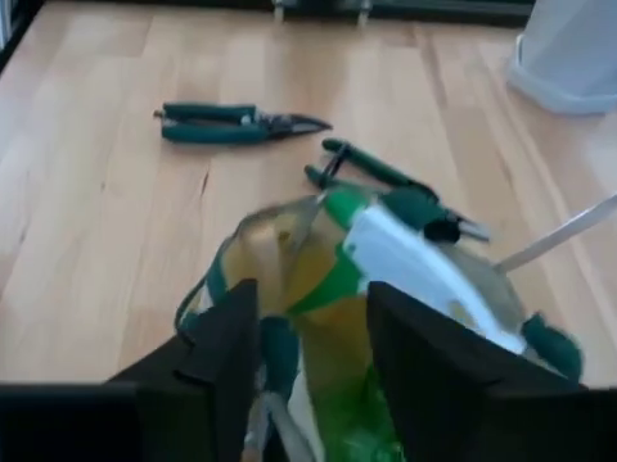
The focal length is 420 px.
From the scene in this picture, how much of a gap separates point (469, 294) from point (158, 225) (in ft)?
0.843

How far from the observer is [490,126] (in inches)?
17.85

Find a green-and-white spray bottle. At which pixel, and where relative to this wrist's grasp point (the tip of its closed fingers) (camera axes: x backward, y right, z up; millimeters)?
[402, 258], offset (-58, 34, 7)

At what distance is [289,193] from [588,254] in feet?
0.857

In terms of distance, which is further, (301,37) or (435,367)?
(301,37)

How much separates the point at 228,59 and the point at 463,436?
0.478 metres

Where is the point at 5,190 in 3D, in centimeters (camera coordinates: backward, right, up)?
(-33.8, -26.1, 3.5)

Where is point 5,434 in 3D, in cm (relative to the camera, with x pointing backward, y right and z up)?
(-3.2, -2.5, -1.7)

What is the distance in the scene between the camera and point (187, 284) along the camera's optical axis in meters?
0.312

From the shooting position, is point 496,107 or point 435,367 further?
point 496,107

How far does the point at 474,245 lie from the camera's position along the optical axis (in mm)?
363

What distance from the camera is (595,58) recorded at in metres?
0.419

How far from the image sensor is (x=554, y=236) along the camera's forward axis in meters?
0.372

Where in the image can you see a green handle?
(278, 349)

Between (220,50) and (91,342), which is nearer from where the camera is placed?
(91,342)

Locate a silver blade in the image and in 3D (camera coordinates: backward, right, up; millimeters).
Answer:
(576, 222), at (-382, 235, 7)

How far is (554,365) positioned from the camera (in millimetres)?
156

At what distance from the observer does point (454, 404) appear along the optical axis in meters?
0.067

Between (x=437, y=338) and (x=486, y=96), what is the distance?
0.474 m

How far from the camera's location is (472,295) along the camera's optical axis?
16.1cm
